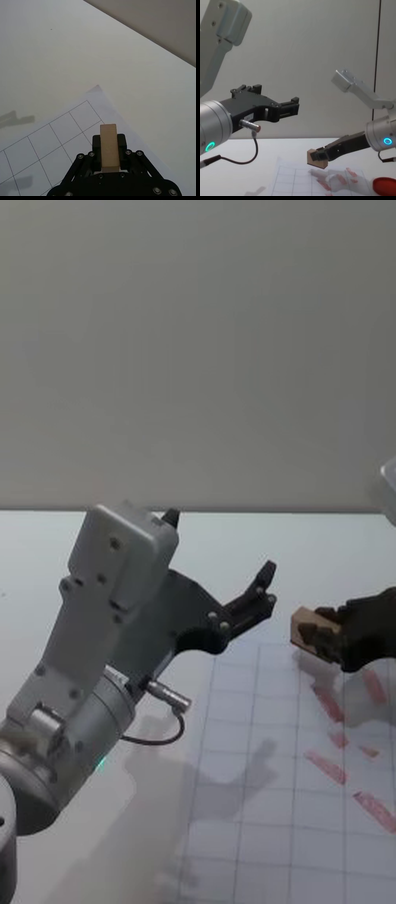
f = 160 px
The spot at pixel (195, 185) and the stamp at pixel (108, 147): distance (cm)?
12.2 cm
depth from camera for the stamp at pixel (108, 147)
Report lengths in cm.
16.1 cm
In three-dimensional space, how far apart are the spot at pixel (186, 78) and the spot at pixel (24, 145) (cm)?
27.2 cm
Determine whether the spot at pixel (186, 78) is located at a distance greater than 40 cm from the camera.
nope
